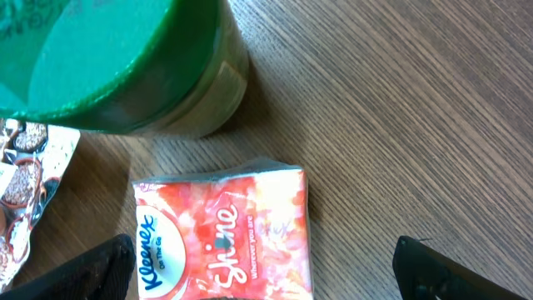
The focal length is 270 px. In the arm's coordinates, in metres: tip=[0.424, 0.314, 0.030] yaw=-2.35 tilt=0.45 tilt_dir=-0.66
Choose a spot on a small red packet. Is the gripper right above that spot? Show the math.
Small red packet: at (222, 228)
Spot straight below the gripper: (263, 245)
Error right in the image ≈ -0.016 m
Error up in the image ≈ 0.006 m
Image right, in the arm's axes = (cos(yaw), sin(yaw)) = (cos(-2.35), sin(-2.35)) = (-0.703, -0.711)
Image up, in the arm's axes = (-sin(yaw), cos(yaw)) = (0.711, -0.703)
Move = error right * image right + error up * image up = -0.016 * (-0.703, -0.711) + 0.006 * (0.711, -0.703) = (0.016, 0.007) m
Goal = tip + move = (0.424, 0.314) + (0.016, 0.007) = (0.440, 0.321) m
Length of the move = sqrt(0.016^2 + 0.007^2) = 0.017 m
Lined up (within 0.02 m)? 0.017 < 0.02, so yes
